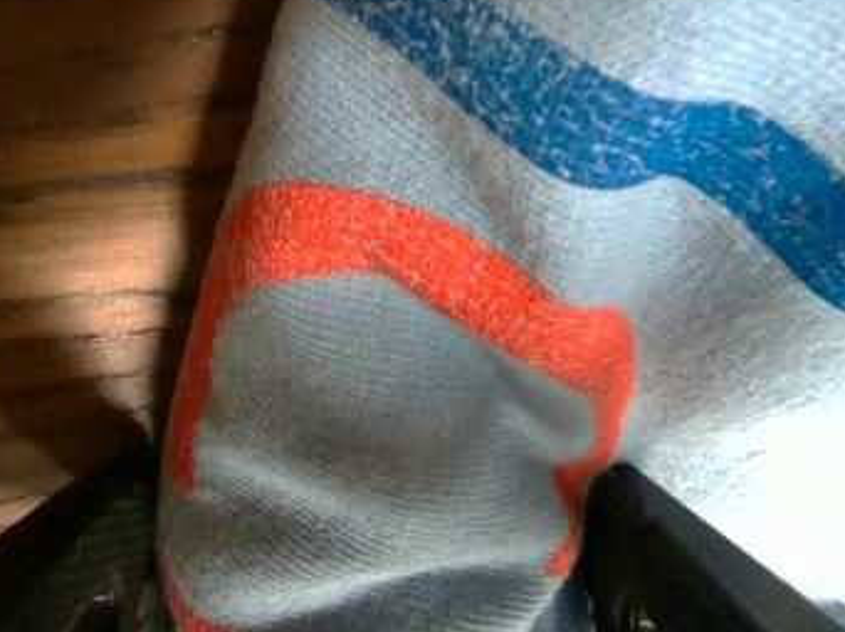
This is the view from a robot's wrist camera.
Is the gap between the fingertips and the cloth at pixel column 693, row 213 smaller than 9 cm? Yes.
